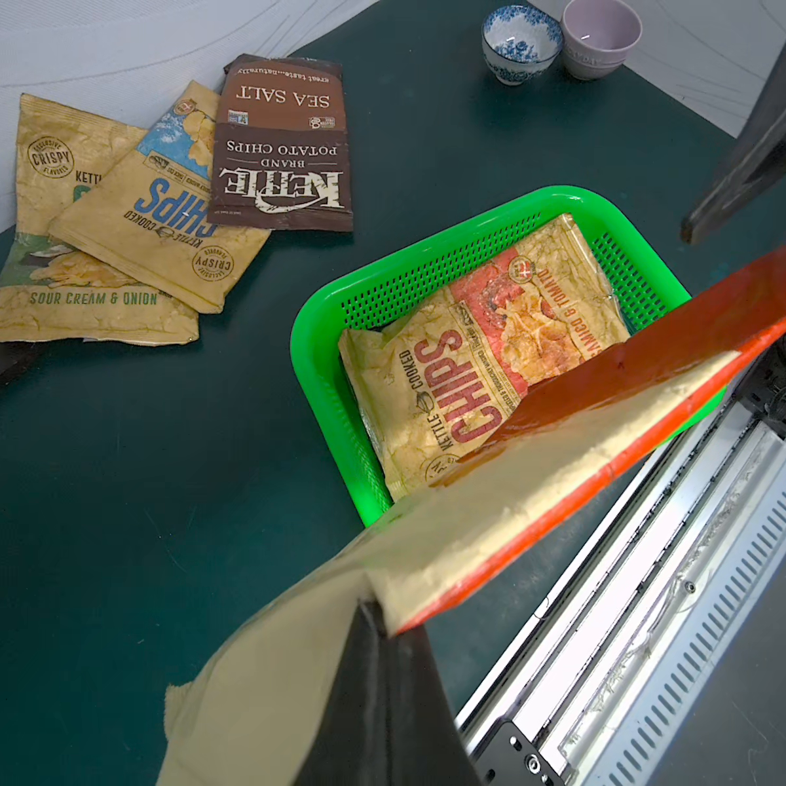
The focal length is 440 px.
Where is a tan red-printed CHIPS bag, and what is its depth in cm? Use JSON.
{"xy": [441, 374], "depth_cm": 44.0}
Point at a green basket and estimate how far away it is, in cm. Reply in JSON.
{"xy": [363, 301], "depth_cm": 43.4}
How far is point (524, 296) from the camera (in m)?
0.460
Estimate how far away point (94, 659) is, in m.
0.392
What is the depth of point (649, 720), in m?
0.396
